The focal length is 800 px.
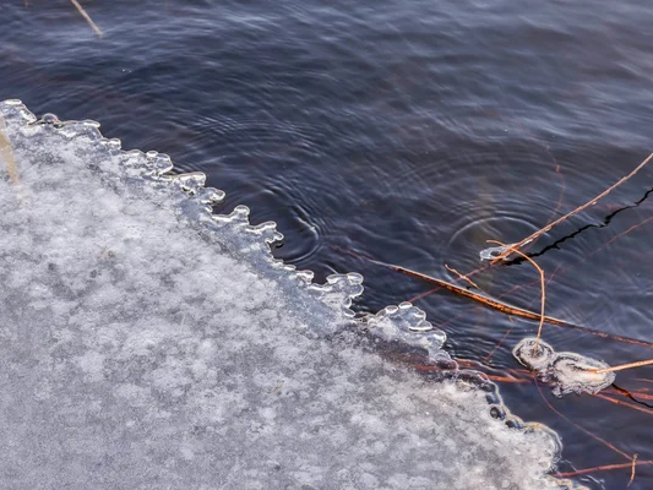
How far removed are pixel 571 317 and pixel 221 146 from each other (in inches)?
84.7

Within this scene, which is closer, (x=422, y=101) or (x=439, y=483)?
(x=439, y=483)

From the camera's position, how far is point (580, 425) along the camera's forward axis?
317 cm

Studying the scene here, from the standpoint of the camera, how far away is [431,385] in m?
3.24

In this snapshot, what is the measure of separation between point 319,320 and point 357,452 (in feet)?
2.38

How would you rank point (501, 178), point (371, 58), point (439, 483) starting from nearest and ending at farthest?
point (439, 483)
point (501, 178)
point (371, 58)

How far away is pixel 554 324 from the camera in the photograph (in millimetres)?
3594

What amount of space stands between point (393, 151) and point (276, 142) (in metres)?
0.68

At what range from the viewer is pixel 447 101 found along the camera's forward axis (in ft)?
16.4

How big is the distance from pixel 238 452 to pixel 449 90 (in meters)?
3.02

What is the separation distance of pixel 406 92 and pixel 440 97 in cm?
22

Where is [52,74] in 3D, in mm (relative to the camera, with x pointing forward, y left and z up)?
(5097, 1742, 1085)

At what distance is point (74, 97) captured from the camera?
4.89m

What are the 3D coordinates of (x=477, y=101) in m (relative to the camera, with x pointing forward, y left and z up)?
(5.02, -0.95, 0.91)

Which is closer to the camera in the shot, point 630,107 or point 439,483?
point 439,483

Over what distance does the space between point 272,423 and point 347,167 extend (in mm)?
1857

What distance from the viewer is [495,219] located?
13.5 ft

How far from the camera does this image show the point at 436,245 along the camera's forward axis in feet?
13.1

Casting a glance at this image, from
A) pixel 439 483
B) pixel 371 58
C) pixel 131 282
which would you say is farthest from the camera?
pixel 371 58

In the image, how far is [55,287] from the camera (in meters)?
3.52

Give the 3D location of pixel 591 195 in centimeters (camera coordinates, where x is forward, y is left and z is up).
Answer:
(434, -144, 27)

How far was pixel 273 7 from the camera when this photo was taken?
5.87 metres

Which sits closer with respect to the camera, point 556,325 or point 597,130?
point 556,325
